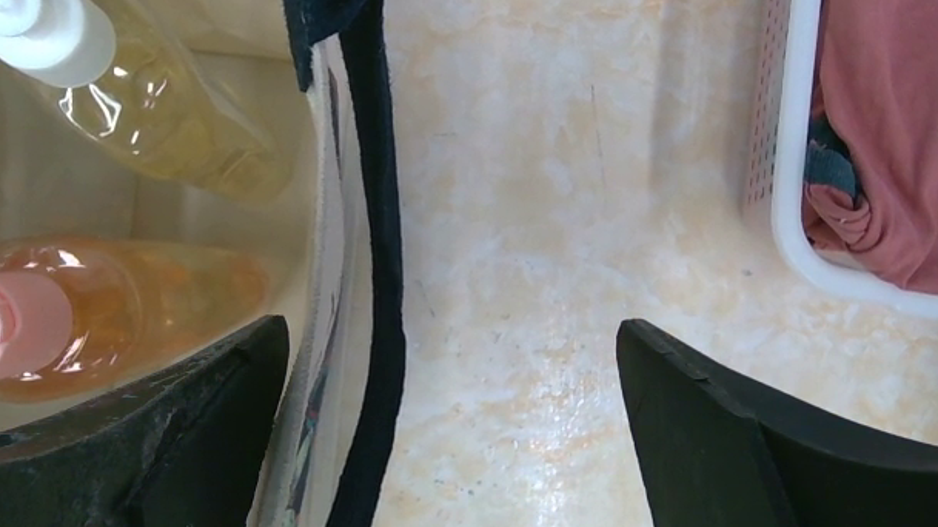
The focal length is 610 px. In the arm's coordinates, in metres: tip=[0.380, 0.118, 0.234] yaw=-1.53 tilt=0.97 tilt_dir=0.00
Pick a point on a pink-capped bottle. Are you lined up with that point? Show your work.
Pink-capped bottle: pixel (116, 310)
Going straight down, the gripper lands at: (433, 312)
Error right in the image: about -0.105 m
Error up in the image: about 0.002 m
Image right, in the arm's axes = (cos(yaw), sin(yaw)) = (cos(-1.53), sin(-1.53)) = (0.041, -0.999)
Image up, in the arm's axes = (-sin(yaw), cos(yaw)) = (0.999, 0.041)
Move = error right * image right + error up * image up = -0.105 * (0.041, -0.999) + 0.002 * (0.999, 0.041) = (-0.002, 0.105) m
New position = tip + move = (0.380, 0.118) + (-0.002, 0.105) = (0.378, 0.223) m
Length of the move = sqrt((-0.002)^2 + 0.105^2) = 0.105 m
Lined up (within 0.02 m)? 0.105 >= 0.02, so no
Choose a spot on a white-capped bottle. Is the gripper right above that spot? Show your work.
White-capped bottle: pixel (122, 62)
Going straight down, the gripper lands at: (433, 312)
Error right in the image: about -0.110 m
Error up in the image: about 0.086 m
Image right, in the arm's axes = (cos(yaw), sin(yaw)) = (cos(-1.53), sin(-1.53)) = (0.041, -0.999)
Image up, in the arm's axes = (-sin(yaw), cos(yaw)) = (0.999, 0.041)
Move = error right * image right + error up * image up = -0.110 * (0.041, -0.999) + 0.086 * (0.999, 0.041) = (0.081, 0.113) m
New position = tip + move = (0.380, 0.118) + (0.081, 0.113) = (0.461, 0.231) m
Length of the move = sqrt(0.081^2 + 0.113^2) = 0.139 m
Lined up (within 0.02 m)? 0.139 >= 0.02, so no
